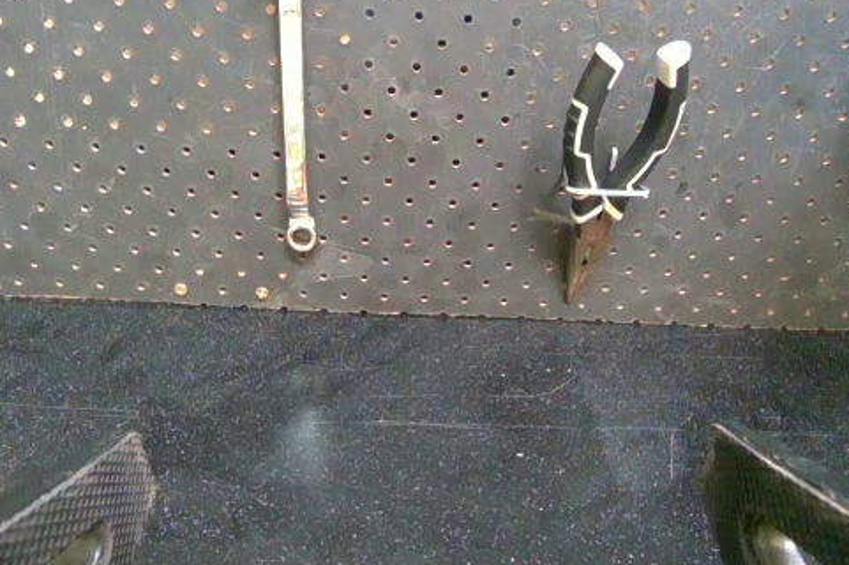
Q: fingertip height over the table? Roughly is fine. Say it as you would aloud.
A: fifteen centimetres
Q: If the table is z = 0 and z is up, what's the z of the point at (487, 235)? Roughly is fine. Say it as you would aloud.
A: six centimetres
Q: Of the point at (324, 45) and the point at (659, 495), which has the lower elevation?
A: the point at (659, 495)
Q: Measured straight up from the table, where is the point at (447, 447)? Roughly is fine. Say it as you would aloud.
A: zero centimetres
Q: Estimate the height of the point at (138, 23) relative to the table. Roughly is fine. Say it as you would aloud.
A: seventeen centimetres
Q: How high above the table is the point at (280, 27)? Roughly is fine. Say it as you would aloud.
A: seventeen centimetres
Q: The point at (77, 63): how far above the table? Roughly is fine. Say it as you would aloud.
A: fifteen centimetres
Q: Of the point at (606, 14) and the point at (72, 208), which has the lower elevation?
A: the point at (72, 208)
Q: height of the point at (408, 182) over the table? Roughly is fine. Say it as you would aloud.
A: nine centimetres
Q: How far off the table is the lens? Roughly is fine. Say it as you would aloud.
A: twenty-three centimetres
